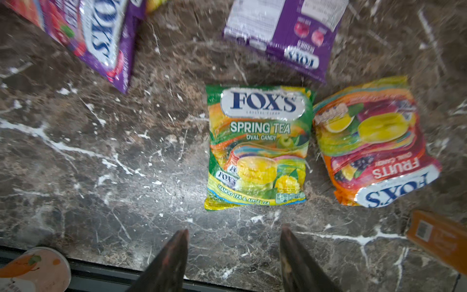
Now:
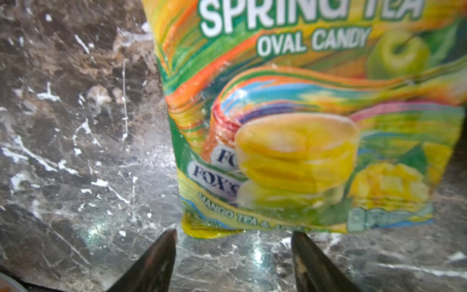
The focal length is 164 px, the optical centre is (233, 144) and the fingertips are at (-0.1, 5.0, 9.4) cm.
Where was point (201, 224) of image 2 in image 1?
[214, 202]
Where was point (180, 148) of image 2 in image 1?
[214, 165]
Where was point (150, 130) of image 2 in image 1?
[193, 157]
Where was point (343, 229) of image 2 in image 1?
[274, 202]
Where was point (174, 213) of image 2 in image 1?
[197, 201]
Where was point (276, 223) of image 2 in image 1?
[249, 197]
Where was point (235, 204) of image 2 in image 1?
[234, 188]
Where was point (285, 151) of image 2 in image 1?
[253, 168]
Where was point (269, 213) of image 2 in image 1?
[247, 193]
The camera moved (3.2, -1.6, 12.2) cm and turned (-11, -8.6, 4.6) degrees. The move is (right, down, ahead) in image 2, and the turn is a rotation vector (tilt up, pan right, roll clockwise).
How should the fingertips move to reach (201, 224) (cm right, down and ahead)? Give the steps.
In image 1: (214, 202)
Lens distortion: small
Without the rotation = (214, 202) rotated by (11, 8.6, -4.6) degrees = (242, 169)
Parallax in y = 169 - 224 = -55 px
Pixels from centre = 169 - 144 = 25 px
Depth = (focal length * move down - pixels from centre * move ahead) / parallax = (164 * (-1.6) - 25 * 12.2) / (-55) = (-262.4 - 305) / (-55) = -567.4 / (-55) = 10.3 cm
Right of the camera ≈ -2.0 cm
Down from the camera ≈ 4.7 cm
Offset = (right, down, depth) - fingertips = (-2.0, 4.7, 10.3) - (-0.1, 5.0, 9.4) = (-1.9, -0.3, 0.9) cm
Between the fingers? maybe
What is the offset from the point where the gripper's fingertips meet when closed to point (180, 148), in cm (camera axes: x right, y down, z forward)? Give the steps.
In image 1: (214, 165)
Lens distortion: small
Without the rotation = (214, 165) rotated by (11, 8.6, -4.6) degrees = (239, 134)
Parallax in x = 239 - 180 = 59 px
Pixels from centre = 239 - 233 = 6 px
Depth = (focal length * move right - pixels from centre * move ahead) / parallax = (164 * 3.2 - 6 * 12.2) / 59 = (524.8 - 73.2) / 59 = 451.6 / 59 = 7.7 cm
Right of the camera = (x - centre x) * depth / focal length = (180 - 233) * 7.7 / 164 = -2.5 cm
Down from the camera = (y - centre y) * depth / focal length = (148 - 144) * 7.7 / 164 = 0.2 cm
Offset = (right, down, depth) - fingertips = (-2.5, 0.2, 7.7) - (-0.1, 5.0, 9.4) = (-2.4, -4.8, -1.7) cm
Between the fingers? no
